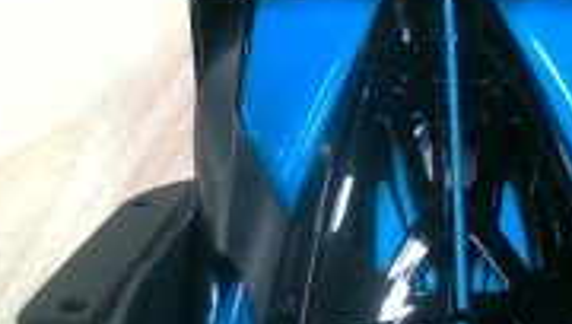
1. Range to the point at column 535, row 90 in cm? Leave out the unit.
7.9
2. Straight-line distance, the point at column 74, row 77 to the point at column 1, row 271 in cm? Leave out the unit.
3.9
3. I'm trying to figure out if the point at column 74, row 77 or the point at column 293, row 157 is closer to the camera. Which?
point at column 293, row 157
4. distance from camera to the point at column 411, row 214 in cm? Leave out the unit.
7.7
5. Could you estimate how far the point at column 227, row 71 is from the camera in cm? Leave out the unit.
8.6
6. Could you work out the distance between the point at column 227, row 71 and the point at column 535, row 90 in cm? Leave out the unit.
3.7
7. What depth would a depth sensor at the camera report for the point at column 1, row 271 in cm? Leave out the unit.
12.0
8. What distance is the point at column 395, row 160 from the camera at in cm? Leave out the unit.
7.9
